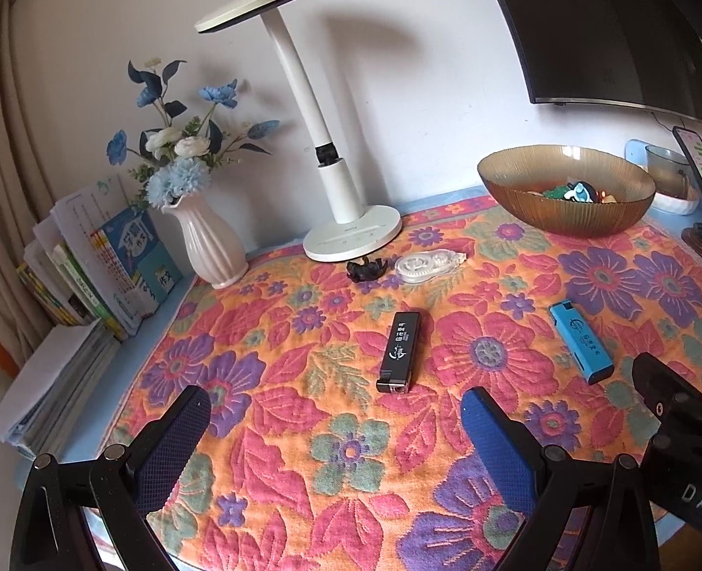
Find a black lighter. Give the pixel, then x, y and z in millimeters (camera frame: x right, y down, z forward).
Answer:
(399, 352), at (39, 52, 232)

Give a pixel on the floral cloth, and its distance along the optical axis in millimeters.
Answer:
(337, 415), 213 millimeters

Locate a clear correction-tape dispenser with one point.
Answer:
(427, 264)

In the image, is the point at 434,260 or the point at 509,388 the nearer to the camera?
the point at 509,388

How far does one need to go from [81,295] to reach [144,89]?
38.6cm

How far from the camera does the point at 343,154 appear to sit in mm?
509

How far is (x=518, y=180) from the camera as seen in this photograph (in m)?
0.419

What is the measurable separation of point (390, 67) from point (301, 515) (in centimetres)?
60.1

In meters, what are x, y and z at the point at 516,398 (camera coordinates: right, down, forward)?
(0.115, 0.076, 0.174)

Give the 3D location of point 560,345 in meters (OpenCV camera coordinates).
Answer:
(0.168, 0.045, 0.195)

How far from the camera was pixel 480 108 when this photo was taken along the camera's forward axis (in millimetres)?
453

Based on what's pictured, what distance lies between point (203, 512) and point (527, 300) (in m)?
0.327

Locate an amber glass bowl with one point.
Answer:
(567, 217)

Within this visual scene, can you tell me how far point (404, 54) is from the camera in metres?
0.406

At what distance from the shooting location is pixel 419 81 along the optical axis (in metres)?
0.434

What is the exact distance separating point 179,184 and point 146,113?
0.264 meters

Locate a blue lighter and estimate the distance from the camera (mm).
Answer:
(581, 342), 175 mm

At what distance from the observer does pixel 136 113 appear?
420 millimetres

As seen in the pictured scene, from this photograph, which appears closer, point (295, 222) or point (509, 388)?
point (509, 388)

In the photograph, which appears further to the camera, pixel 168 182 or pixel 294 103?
pixel 294 103

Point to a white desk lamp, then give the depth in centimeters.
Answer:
[351, 229], 45.7 centimeters

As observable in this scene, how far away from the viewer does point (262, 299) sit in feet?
1.292

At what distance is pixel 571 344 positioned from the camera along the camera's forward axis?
0.593 ft
